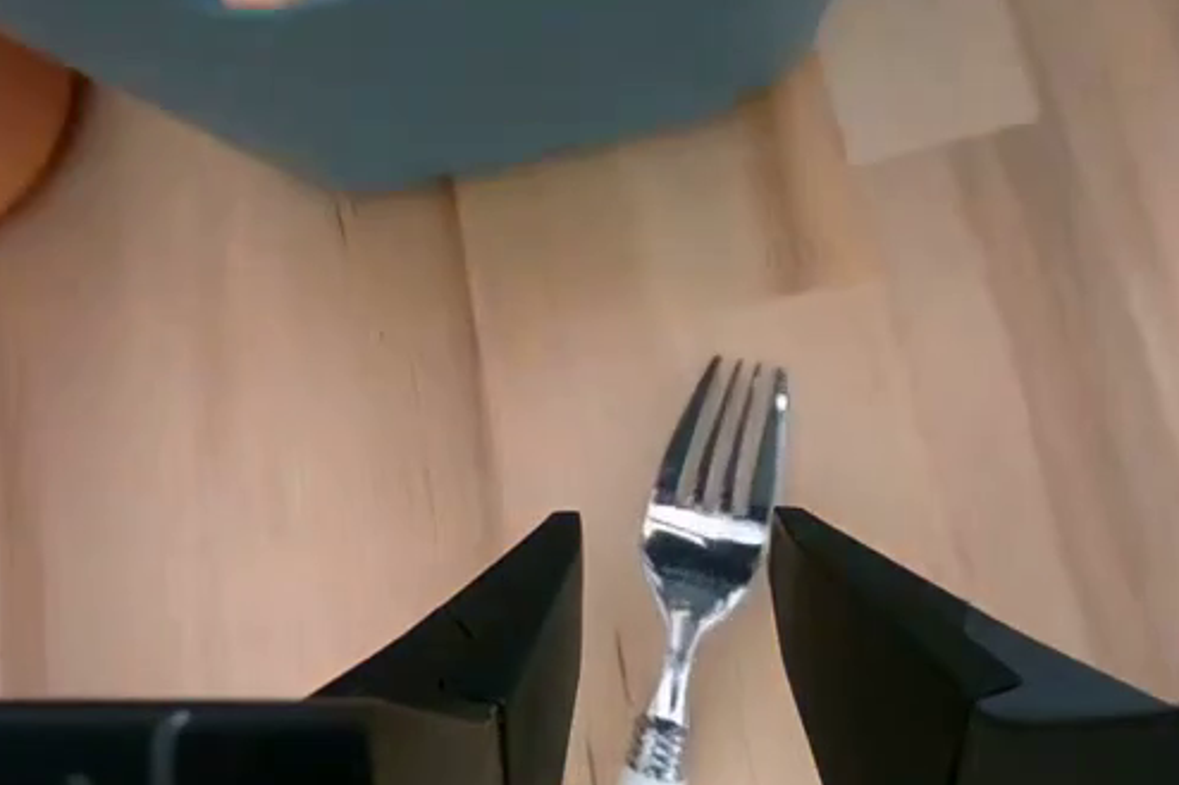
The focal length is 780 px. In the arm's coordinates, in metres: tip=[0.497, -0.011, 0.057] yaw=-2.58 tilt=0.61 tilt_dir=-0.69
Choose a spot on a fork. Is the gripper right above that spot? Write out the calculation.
Fork: at (707, 502)
Where the gripper would land: (712, 545)
Offset right in the image ≈ -0.001 m
Offset up in the image ≈ 0.009 m
Image right, in the arm's axes = (cos(yaw), sin(yaw)) = (cos(-2.58), sin(-2.58)) = (-0.846, -0.533)
Image up, in the arm's axes = (-sin(yaw), cos(yaw)) = (0.533, -0.846)
Move = offset right × image right + offset up × image up = -0.001 × (-0.846, -0.533) + 0.009 × (0.533, -0.846) = (0.006, -0.007) m
Target = tip + move = (0.497, -0.011) + (0.006, -0.007) = (0.503, -0.018) m
Length of the move = √(0.006² + (-0.007)²) = 0.009 m
Lined up (within 0.02 m)? 0.009 < 0.02, so yes
